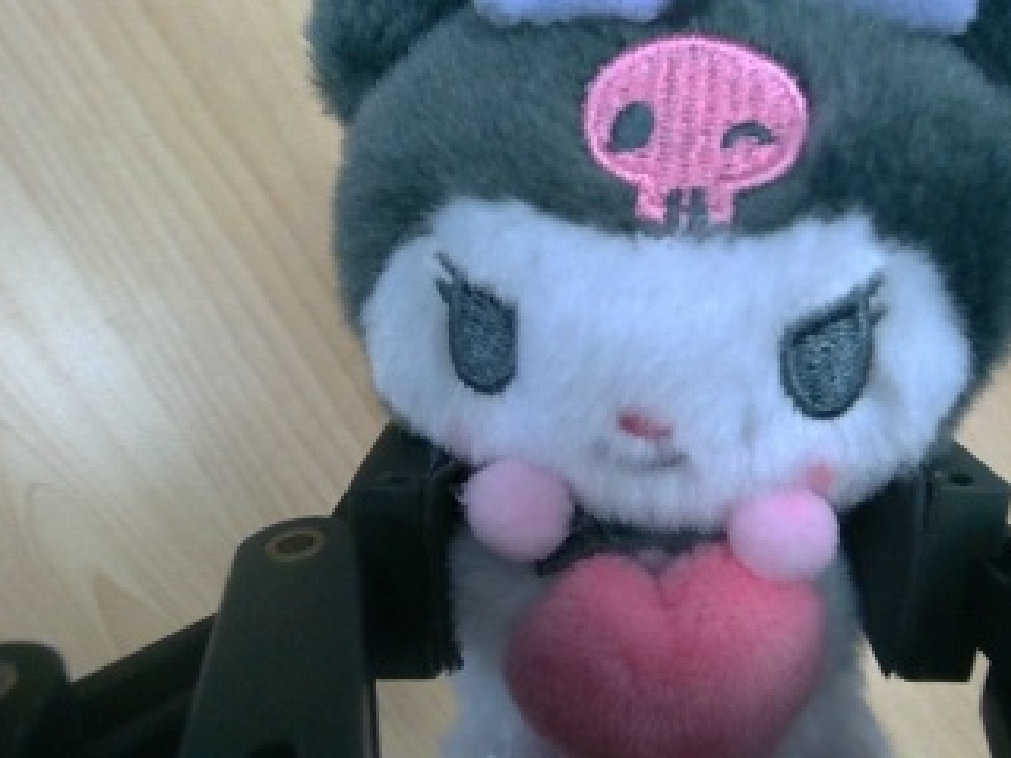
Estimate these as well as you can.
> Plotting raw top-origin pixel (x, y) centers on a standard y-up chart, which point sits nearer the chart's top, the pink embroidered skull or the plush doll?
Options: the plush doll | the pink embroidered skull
the plush doll
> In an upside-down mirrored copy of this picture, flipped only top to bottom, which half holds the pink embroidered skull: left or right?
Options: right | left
right
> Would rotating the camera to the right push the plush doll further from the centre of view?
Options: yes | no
no
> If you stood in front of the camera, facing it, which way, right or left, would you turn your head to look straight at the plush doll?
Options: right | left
left
